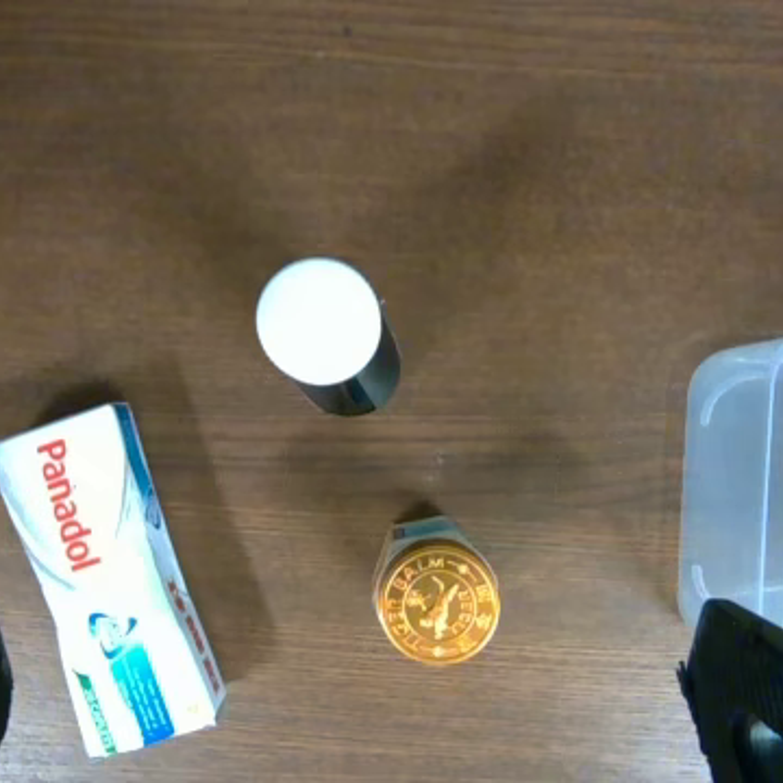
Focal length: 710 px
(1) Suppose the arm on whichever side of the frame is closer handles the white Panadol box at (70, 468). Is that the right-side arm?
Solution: no
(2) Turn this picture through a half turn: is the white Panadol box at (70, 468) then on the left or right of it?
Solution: right
